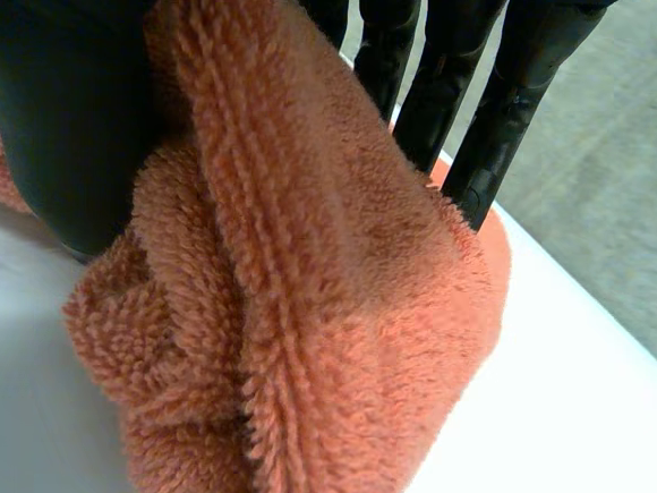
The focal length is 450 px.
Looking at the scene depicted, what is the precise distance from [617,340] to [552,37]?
1.510 ft

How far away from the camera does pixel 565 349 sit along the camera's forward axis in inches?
12.71

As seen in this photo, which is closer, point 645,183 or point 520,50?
point 520,50

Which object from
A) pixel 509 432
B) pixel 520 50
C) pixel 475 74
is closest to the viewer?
pixel 520 50

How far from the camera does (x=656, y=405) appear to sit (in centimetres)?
37.4

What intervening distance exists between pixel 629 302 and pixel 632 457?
349 millimetres

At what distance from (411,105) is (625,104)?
0.544 meters

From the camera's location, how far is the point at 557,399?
0.824ft

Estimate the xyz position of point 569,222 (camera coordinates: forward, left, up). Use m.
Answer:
(0.582, -0.312, 0.031)

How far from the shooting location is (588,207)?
568 millimetres

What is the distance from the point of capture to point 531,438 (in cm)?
20.5

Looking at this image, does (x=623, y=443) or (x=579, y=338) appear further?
(x=579, y=338)

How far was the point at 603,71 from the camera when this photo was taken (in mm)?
552

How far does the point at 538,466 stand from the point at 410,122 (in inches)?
6.16

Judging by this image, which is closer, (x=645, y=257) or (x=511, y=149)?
(x=511, y=149)

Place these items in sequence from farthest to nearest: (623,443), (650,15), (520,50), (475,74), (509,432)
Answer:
(475,74), (650,15), (623,443), (509,432), (520,50)

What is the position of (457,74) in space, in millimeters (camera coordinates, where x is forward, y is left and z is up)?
(128, -37, 50)

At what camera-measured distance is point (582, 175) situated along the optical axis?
0.570 m

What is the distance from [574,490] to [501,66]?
7.14 inches

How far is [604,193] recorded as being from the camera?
556 millimetres

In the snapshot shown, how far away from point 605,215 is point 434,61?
532 mm

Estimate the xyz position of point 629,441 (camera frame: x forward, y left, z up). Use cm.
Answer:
(27.3, -18.1, -11.7)

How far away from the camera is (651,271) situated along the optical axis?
0.532 metres
